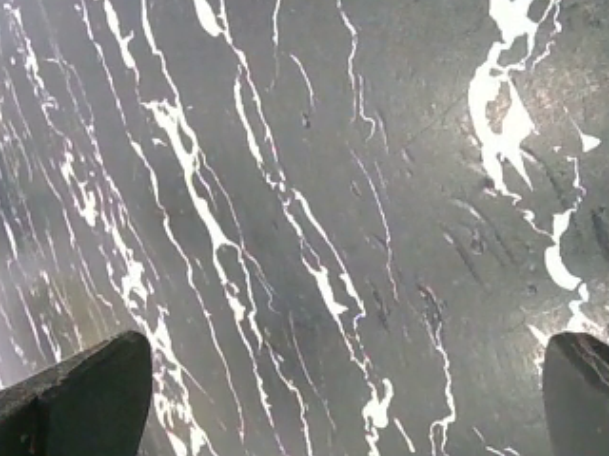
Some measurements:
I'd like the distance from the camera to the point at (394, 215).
7.6 inches
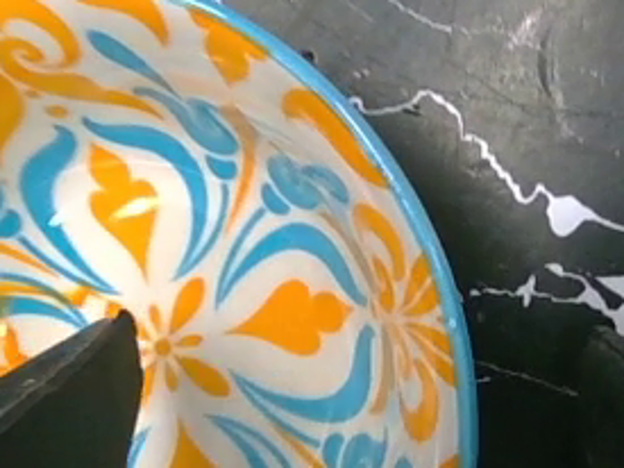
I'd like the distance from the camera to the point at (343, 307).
5.9 inches
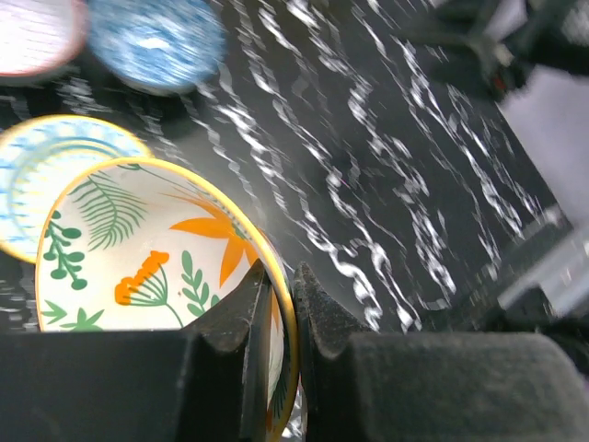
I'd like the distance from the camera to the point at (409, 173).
18.1 inches
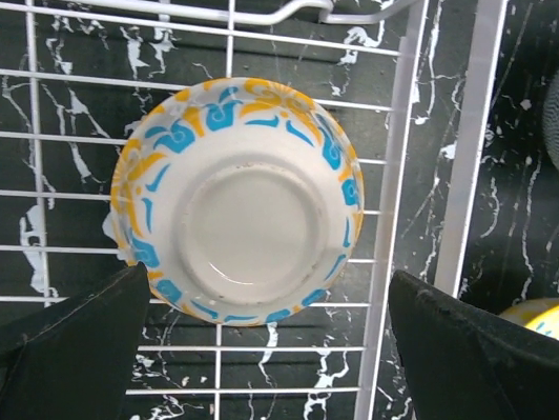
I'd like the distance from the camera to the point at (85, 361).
3.8 inches
